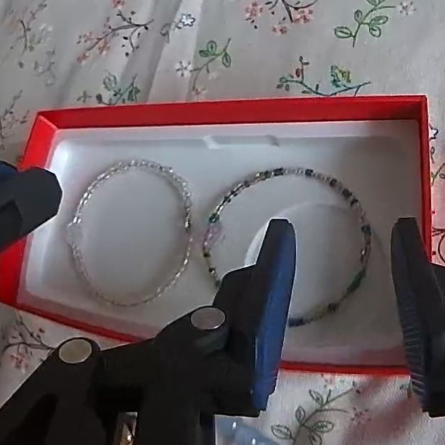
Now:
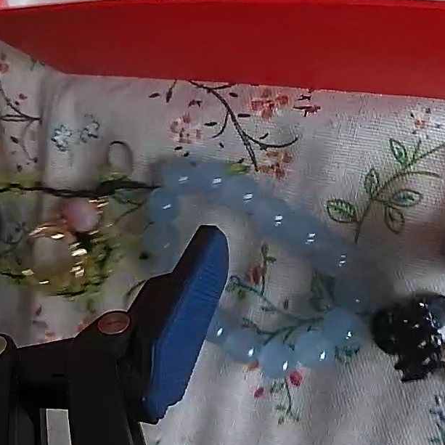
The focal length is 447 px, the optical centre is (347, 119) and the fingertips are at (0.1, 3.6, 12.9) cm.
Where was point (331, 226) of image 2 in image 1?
[275, 441]
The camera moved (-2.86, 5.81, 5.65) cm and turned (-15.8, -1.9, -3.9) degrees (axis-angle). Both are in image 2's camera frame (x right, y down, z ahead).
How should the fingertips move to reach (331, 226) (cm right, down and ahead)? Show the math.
In image 1: (275, 441)
Lens distortion: too large to triangulate
Depth by eye ~ 12.9 cm
Right of the camera = (x - centre x) * depth / focal length = (331 - 347) * 12.9 / 447 = -0.5 cm
Down from the camera = (y - centre y) * depth / focal length = (226 - 119) * 12.9 / 447 = 3.1 cm
Offset = (right, down, depth) - fingertips = (-0.5, 3.1, 12.9) - (0.1, 3.6, 12.9) = (-0.6, -0.5, 0.0) cm
Would closing now pinch that exact spot? yes
